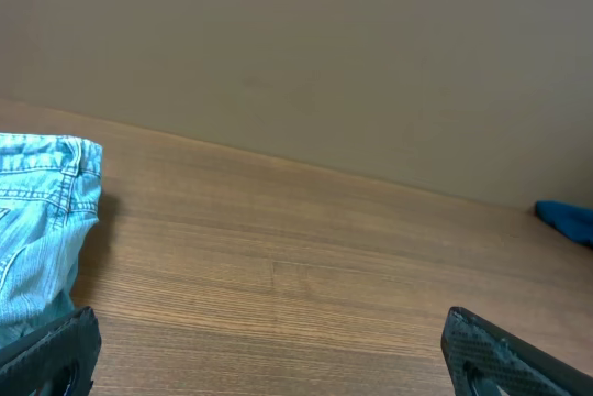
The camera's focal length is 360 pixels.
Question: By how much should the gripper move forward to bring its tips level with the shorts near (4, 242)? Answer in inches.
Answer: About 5.7 inches along the axis.

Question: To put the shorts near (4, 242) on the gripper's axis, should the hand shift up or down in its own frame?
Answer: It's down.

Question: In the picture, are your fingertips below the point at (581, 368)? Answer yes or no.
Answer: No.

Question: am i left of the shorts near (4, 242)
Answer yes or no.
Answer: no

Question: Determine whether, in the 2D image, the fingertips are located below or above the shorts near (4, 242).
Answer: In the 2D image, the fingertips are below the shorts near (4, 242).

